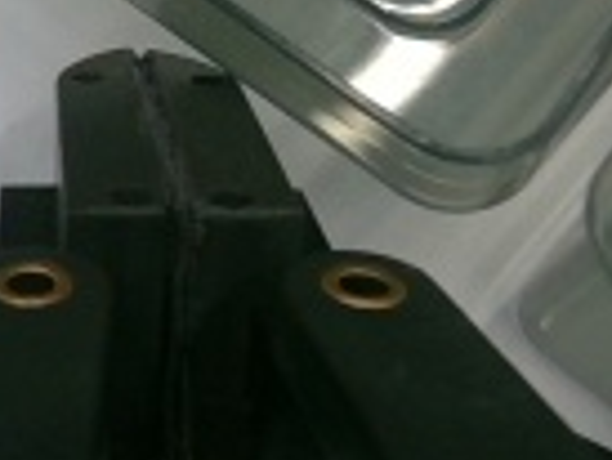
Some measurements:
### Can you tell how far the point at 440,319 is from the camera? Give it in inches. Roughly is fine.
3 inches

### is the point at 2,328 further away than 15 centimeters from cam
no

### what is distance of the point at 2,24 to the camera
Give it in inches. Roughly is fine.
5 inches

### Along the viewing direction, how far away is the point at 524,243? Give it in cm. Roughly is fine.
11 centimeters

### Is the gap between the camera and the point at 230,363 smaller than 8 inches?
yes

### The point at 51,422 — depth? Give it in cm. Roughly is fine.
6 centimeters

